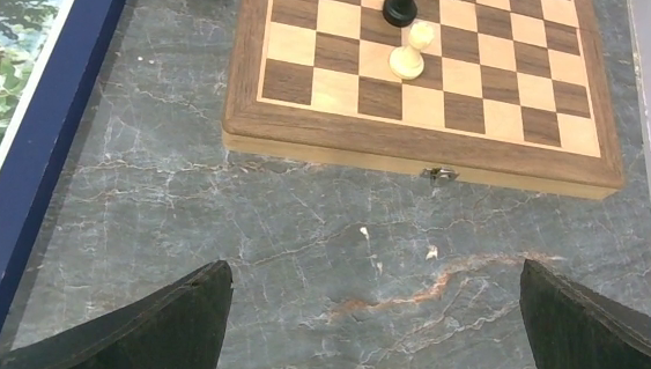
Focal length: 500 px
What's the length of the vector from the spot at pixel (20, 117) to the spot at pixel (256, 73)? Answer in inches. Format: JSON
=> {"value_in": 5.3}
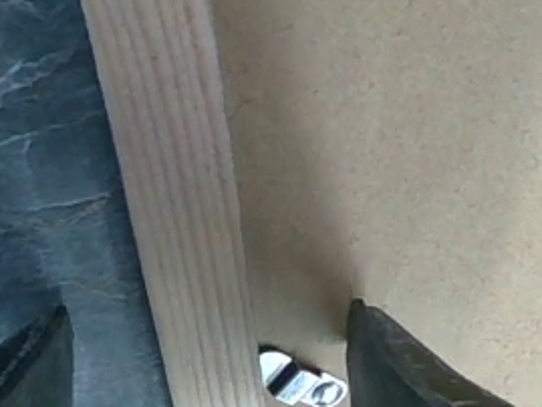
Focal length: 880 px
What's the length of the vector from the spot at pixel (65, 188) to the spot at pixel (436, 109)? Answer in inches. Format: JSON
=> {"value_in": 2.4}
